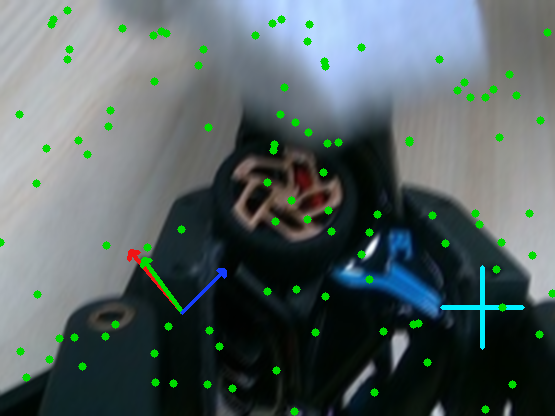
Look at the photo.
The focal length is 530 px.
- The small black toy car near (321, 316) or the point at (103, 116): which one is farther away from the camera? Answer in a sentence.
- In terms of distance to the camera, between the small black toy car near (321, 316) and the point at (103, 116) the larger belongs to the point at (103, 116).
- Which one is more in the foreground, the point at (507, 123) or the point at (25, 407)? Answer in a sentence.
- Looking at the point at (507, 123) and the point at (25, 407), the camera sits closer to the point at (25, 407).
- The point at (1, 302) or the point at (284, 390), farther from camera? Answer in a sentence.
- Seen from the camera, of the point at (1, 302) and the point at (284, 390) the further one is the point at (1, 302).
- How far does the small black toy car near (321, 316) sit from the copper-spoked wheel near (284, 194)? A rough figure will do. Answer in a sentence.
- The actual distance between the copper-spoked wheel near (284, 194) and the small black toy car near (321, 316) is close to 2 centimetres.
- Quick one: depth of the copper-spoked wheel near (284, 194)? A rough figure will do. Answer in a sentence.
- The estimated depth of the copper-spoked wheel near (284, 194) from the camera is 8 centimetres.
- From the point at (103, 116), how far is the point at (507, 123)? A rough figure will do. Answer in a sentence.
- The direct distance between the point at (103, 116) and the point at (507, 123) works out to 14 centimetres.
